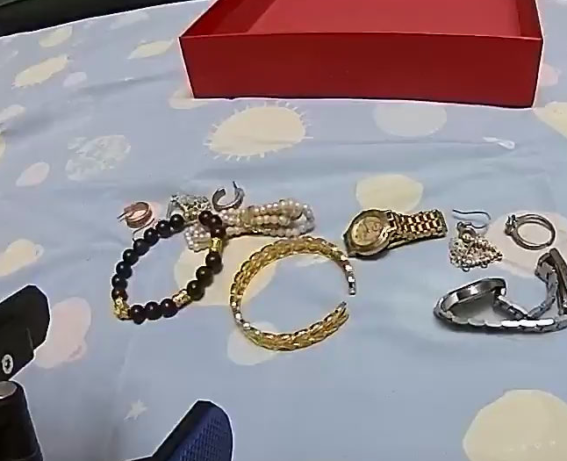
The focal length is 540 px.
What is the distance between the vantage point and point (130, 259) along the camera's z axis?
278 millimetres

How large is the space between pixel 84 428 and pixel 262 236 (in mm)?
128

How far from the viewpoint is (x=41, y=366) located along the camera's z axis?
24.3 centimetres

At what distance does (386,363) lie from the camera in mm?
208

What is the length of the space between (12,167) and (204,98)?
0.161m

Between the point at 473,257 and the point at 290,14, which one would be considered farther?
the point at 290,14

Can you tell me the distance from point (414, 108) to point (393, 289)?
14.7 cm

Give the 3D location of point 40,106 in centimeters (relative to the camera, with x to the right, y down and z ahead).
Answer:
(-22.4, -10.6, 44.3)

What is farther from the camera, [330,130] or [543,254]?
[330,130]

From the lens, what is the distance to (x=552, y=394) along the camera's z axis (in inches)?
7.09

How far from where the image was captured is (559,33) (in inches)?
15.08

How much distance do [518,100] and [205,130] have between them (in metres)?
0.204

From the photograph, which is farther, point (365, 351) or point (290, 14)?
point (290, 14)

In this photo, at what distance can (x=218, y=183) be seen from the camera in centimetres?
31.2

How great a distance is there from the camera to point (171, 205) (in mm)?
306

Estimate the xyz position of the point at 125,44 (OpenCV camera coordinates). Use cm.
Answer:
(-16.5, -17.8, 49.9)

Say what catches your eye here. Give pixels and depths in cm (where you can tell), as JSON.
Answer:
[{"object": "empty red box", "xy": [360, 68], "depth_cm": 33.2}, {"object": "gold cuff bracelet", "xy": [290, 300]}, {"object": "gold watch", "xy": [391, 230], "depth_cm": 24.4}, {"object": "pearl bracelet", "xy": [263, 221]}, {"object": "dark bead bracelet", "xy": [167, 270]}, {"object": "silver watch", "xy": [499, 306], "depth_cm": 21.4}]

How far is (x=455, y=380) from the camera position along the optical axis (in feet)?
0.641
